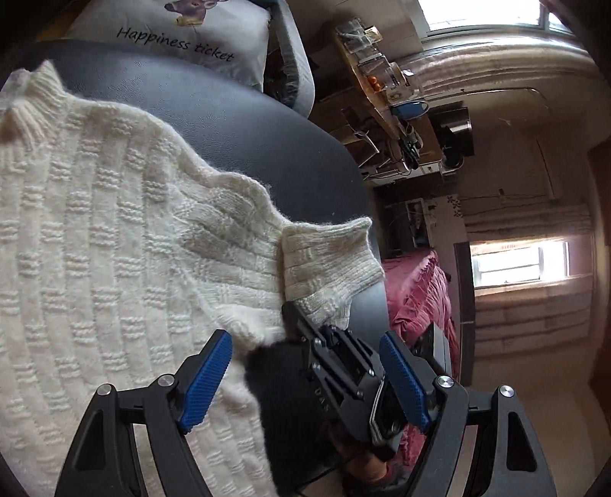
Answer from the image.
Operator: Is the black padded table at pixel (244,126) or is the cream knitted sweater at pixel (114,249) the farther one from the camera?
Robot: black padded table
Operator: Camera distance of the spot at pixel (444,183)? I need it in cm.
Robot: 224.8
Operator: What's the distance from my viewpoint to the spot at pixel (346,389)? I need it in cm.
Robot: 16.8
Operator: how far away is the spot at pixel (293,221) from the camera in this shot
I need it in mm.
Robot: 281
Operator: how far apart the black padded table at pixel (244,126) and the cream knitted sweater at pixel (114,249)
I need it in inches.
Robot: 7.7
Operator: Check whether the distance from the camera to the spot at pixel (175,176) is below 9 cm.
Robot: no
